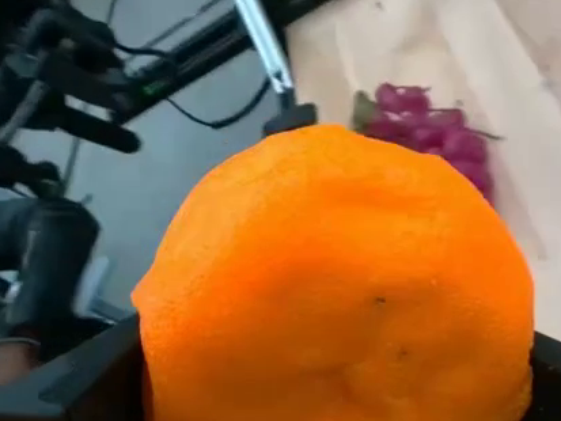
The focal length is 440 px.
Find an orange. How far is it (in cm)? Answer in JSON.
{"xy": [333, 295], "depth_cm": 6.8}
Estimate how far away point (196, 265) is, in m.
0.072
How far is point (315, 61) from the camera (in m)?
0.469
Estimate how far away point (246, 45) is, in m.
0.551
